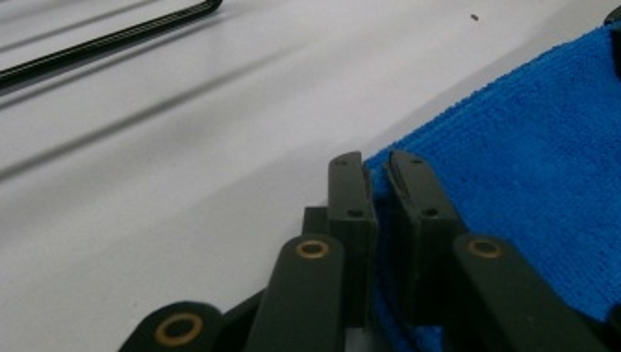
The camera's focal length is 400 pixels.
<question>Based on this photo, what's the distance between the point at [193, 199] and the point at [75, 247] (centimetres)? Leave out the unit.</question>
<answer>2.9</answer>
<question>Based on this photo, what's the distance between the point at [412, 65] and the point at [481, 193] (centimetres)? Leave out the unit.</question>
<answer>6.4</answer>
<question>Based on this photo, what's the distance between the point at [260, 256] and the point at [112, 291] (centimetres)? Leave out the unit.</question>
<answer>3.5</answer>
<question>Give me the range from the camera to the point at [260, 256]. In centimetres, please. Leave out the unit.</question>
<answer>10.7</answer>
<question>Which of the two, the point at [412, 65] or the point at [193, 199], is further from the camera?</question>
<answer>point at [412, 65]</answer>
<question>Estimate the distance between the camera and the point at [455, 47]. In centimetres, please. Leave out the unit.</question>
<answer>15.3</answer>
<question>Distance of the point at [112, 291] from the lens (centimetres)? Leave out the unit.</question>
<answer>9.8</answer>
<question>Please verify whether the lens is less than 5.8 centimeters from the point at [75, 247].</question>
<answer>no</answer>
